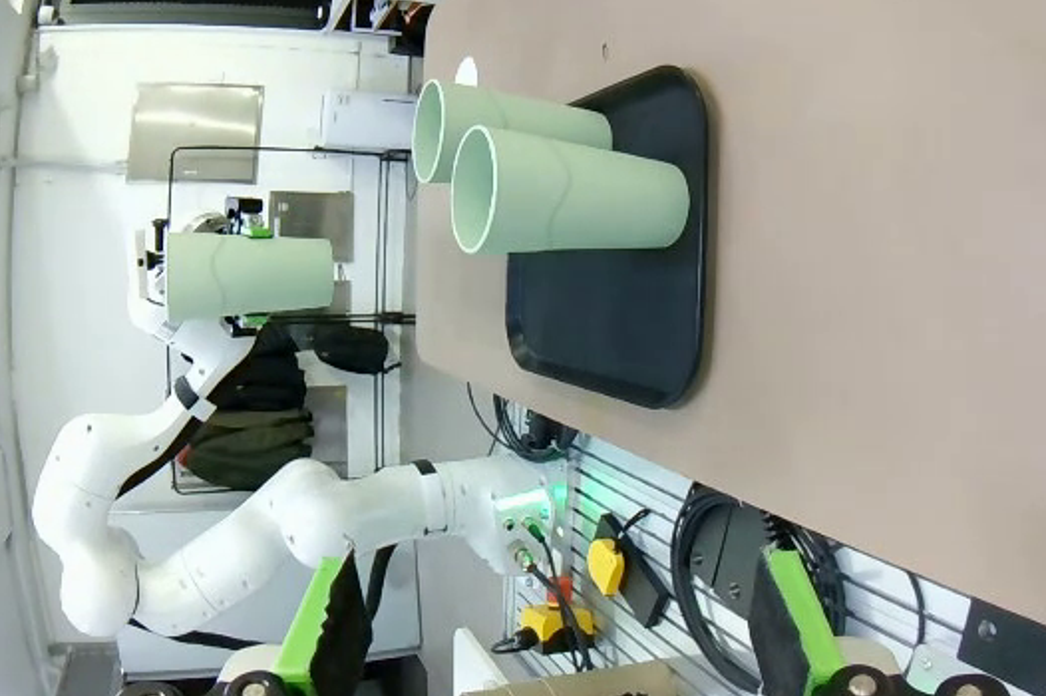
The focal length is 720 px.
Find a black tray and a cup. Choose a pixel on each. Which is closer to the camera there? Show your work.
Black tray: at (605, 321), depth: about 63.3 cm
Cup: at (529, 191), depth: about 44.9 cm
Depths: 44.9 < 63.3
Closer to the camera: cup
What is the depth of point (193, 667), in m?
3.971
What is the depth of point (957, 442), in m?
0.320
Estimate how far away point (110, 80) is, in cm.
359.0
